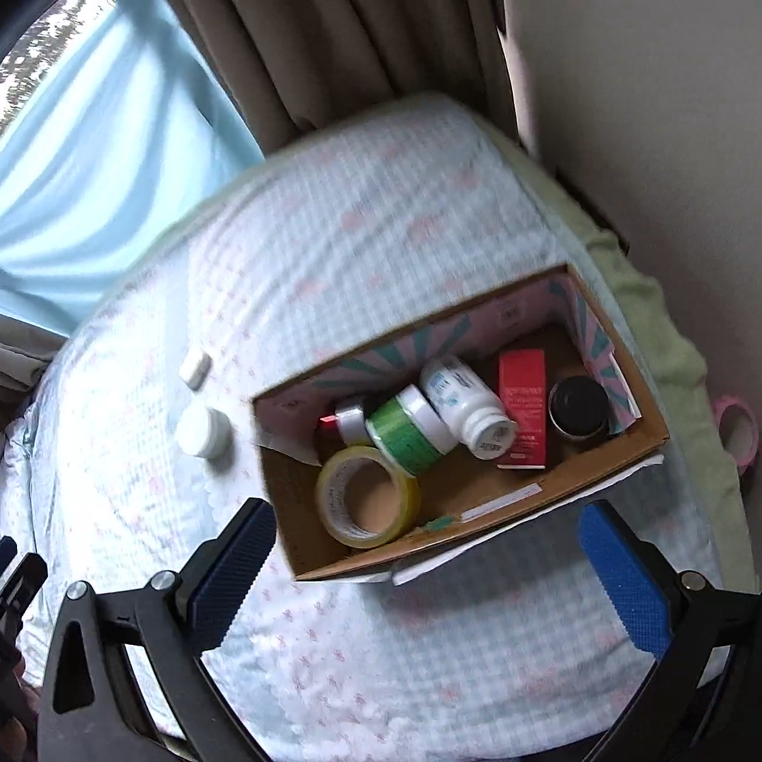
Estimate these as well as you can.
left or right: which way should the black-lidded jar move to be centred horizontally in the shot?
left
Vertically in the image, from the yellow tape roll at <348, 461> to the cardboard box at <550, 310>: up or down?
up
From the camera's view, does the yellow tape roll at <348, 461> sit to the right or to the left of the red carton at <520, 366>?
left
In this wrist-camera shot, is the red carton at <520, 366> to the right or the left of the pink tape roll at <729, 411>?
left
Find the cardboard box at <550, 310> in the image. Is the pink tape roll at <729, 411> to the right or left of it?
right
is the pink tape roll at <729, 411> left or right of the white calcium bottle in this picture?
right
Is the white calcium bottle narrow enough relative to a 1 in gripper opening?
no
